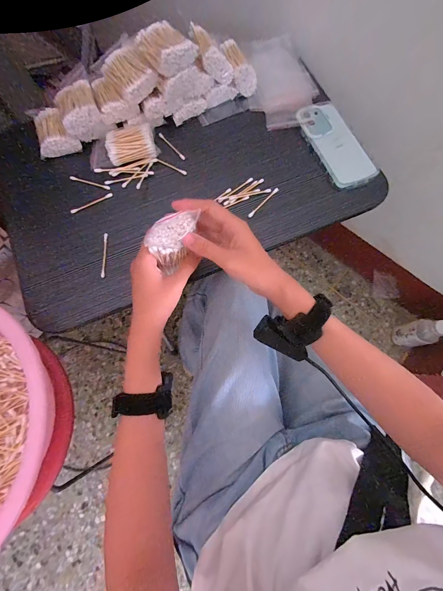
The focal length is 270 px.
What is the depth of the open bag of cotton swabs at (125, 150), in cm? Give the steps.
Edge pixels: (90, 154), (154, 139)
True span ≈ 10.6 cm
Span in the image = √((154 - 90)² + (154 - 139)²) = 66 px
Distance from the camera = focal length · true span / span in the image = 270 · 10.6 / 66 = 43.4 cm
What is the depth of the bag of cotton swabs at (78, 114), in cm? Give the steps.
Edge pixels: (67, 85), (92, 140)
True span ≈ 9.4 cm
Span in the image = √((92 - 67)² + (140 - 85)²) = 60 px
Distance from the camera = focal length · true span / span in the image = 270 · 9.4 / 60 = 42.3 cm
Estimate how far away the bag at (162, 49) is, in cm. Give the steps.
Edge pixels: (147, 27), (186, 68)
True span ≈ 8.2 cm
Span in the image = √((186 - 147)² + (68 - 27)²) = 57 px
Distance from the camera = focal length · true span / span in the image = 270 · 8.2 / 57 = 38.8 cm
